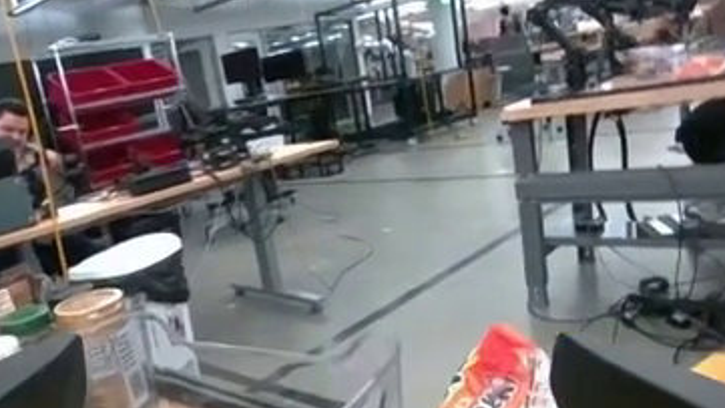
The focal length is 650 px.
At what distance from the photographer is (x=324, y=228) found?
4.553 metres

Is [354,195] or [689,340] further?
[354,195]

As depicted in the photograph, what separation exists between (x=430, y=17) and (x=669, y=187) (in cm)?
347.0

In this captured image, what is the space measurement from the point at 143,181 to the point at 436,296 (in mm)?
1409

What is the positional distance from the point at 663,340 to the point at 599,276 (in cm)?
63.6

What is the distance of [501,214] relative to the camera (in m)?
4.189

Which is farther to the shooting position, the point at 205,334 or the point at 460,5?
the point at 460,5

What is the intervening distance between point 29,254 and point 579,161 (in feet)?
7.509

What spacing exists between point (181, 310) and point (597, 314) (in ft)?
5.151

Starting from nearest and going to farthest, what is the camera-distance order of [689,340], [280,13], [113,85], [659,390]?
[659,390], [689,340], [113,85], [280,13]

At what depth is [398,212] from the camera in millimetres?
4661

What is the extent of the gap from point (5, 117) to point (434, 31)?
3.681 m

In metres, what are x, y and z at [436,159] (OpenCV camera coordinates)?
(0.592, -0.363, 5.680)

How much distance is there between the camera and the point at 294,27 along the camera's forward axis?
216.16 inches

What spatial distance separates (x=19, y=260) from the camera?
236.2 cm

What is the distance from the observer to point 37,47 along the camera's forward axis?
4.828 metres

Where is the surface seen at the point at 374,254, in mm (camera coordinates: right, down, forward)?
(54, 292, 3812)

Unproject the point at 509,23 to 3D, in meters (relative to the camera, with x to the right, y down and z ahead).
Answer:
(1.117, -1.416, 5.487)

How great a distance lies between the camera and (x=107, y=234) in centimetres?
291.1

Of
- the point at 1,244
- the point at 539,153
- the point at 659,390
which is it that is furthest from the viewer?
the point at 539,153

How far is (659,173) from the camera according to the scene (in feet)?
8.013

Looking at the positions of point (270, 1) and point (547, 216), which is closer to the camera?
point (547, 216)

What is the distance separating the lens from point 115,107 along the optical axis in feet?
16.315
